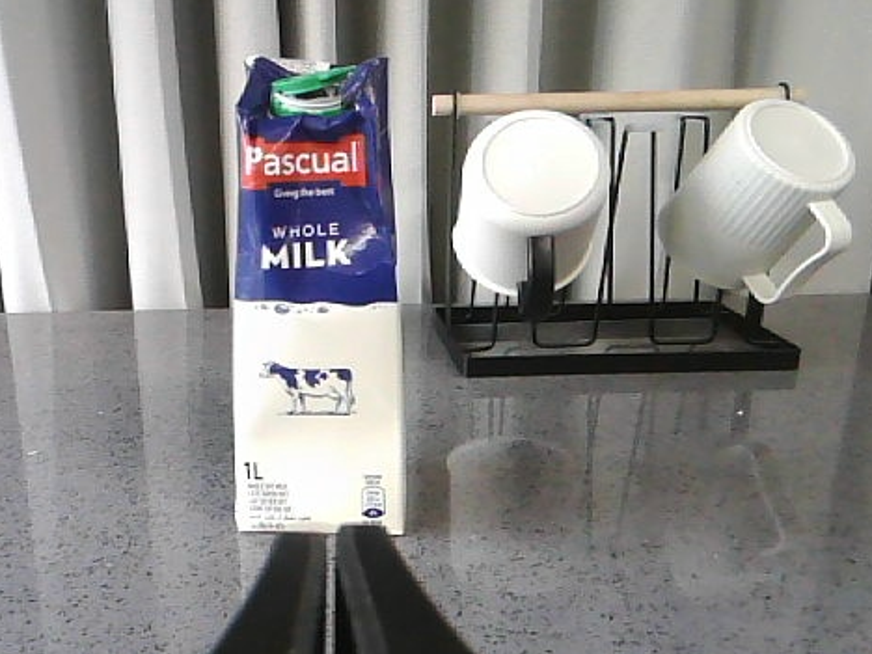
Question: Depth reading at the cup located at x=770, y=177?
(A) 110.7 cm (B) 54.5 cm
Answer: B

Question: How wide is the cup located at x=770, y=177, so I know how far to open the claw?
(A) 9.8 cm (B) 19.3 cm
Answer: A

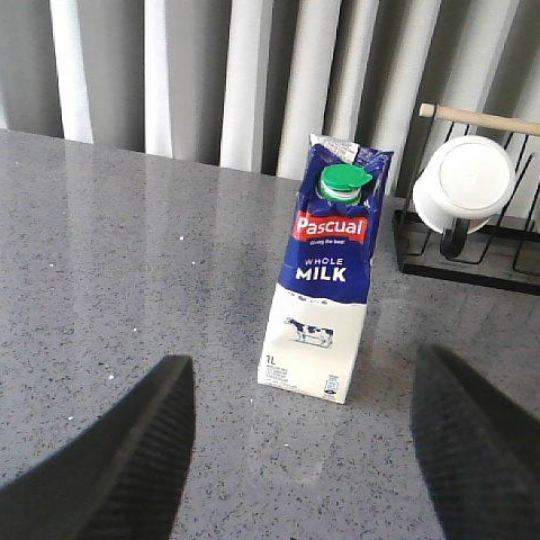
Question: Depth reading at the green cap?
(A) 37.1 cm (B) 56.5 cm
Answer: A

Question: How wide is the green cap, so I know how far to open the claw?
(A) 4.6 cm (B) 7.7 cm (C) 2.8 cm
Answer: C

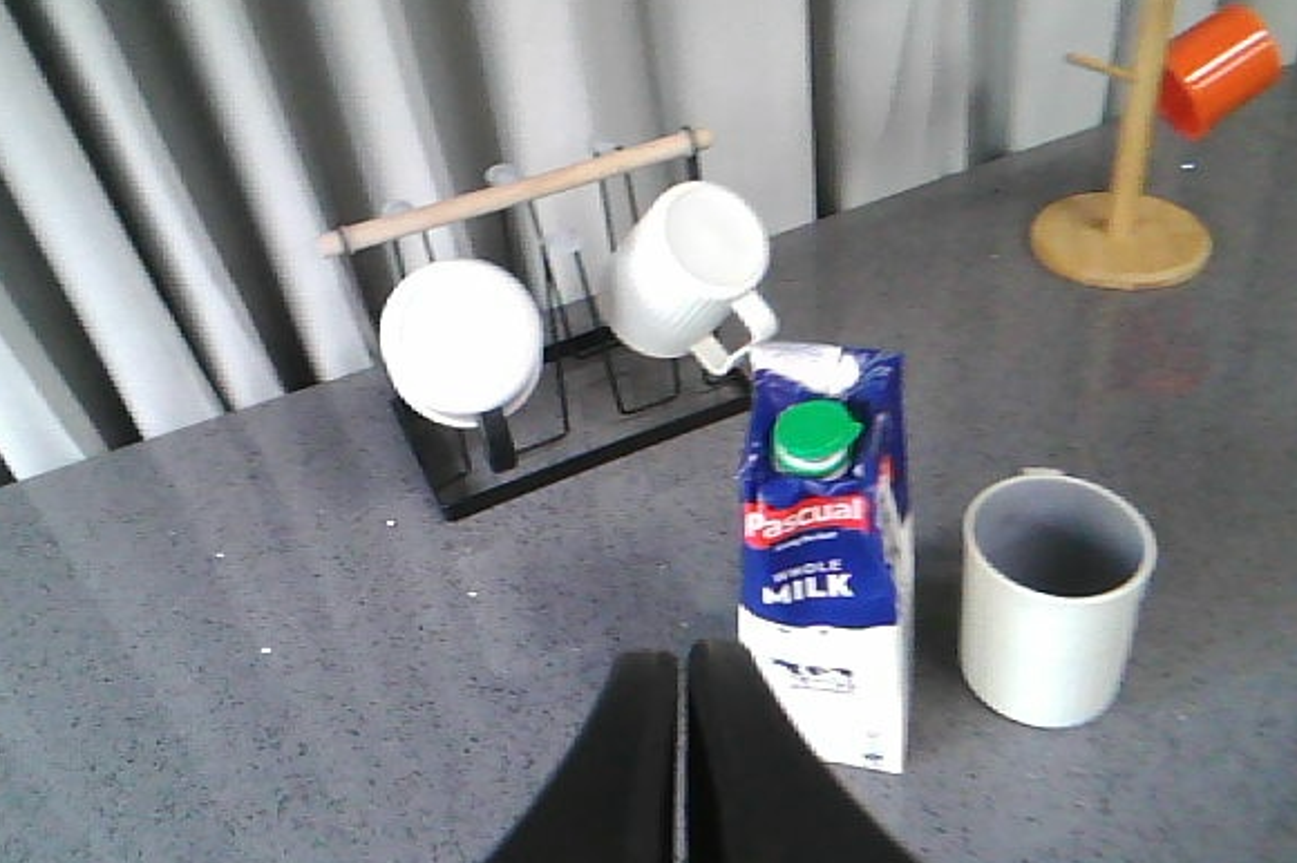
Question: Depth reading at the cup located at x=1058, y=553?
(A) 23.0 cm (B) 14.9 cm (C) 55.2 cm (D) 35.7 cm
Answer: C

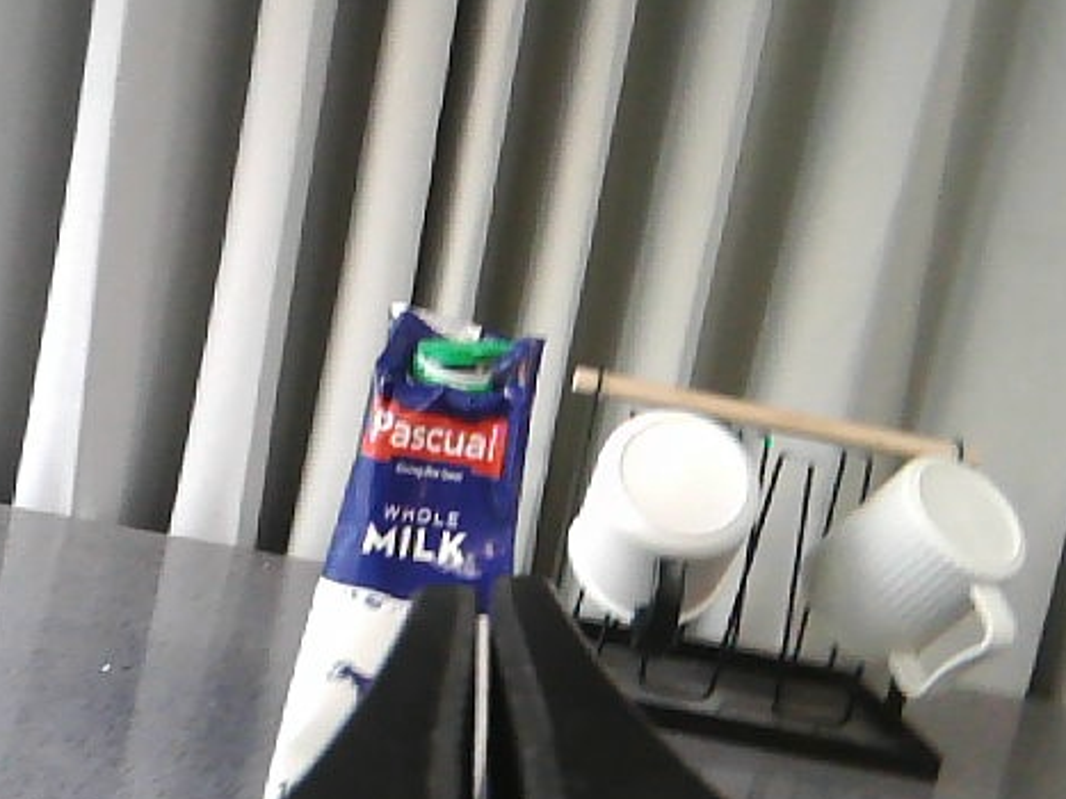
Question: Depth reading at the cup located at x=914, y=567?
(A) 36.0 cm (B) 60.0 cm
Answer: B

